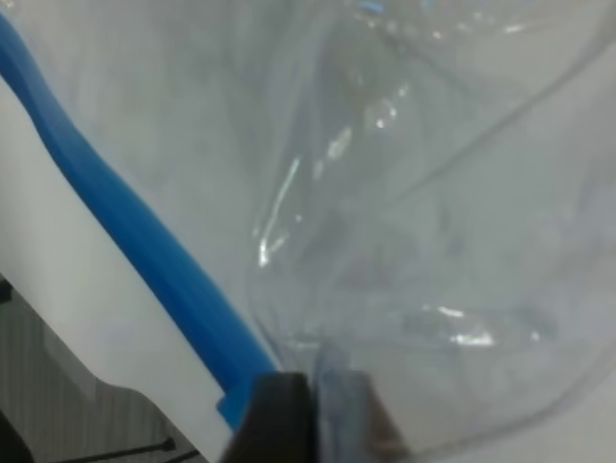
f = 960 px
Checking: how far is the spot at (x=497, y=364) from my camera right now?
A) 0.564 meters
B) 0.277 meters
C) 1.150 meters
B
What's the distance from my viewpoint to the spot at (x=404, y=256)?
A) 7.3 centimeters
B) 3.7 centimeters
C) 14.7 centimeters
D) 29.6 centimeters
D
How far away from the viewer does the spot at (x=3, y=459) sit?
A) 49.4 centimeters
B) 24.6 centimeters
A
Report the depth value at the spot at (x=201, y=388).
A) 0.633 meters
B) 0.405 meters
B
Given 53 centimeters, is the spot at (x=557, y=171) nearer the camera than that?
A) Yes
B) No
A
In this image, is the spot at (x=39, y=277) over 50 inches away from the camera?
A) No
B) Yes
A
